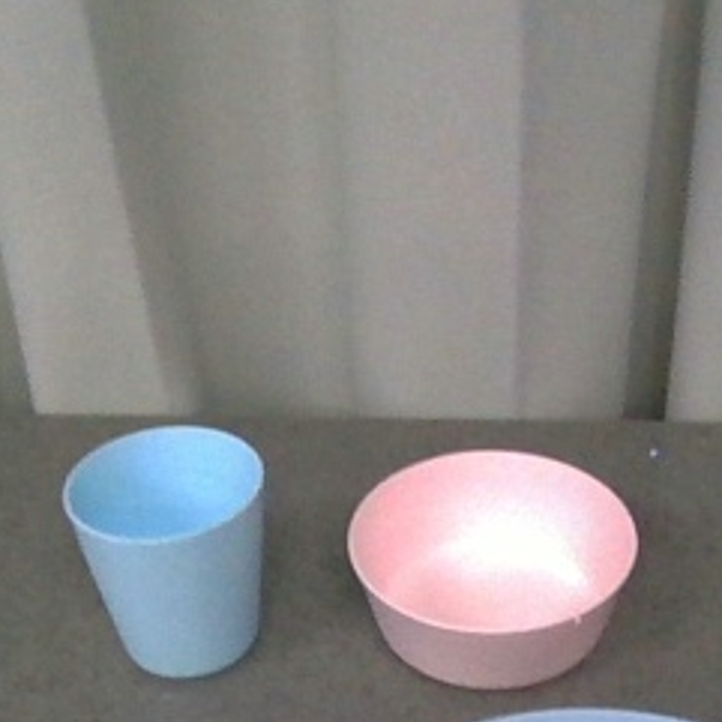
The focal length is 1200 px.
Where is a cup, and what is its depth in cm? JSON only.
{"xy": [166, 498], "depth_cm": 49.4}
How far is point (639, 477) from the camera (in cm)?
60.5
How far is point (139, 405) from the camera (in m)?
0.648
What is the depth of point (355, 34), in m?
0.530
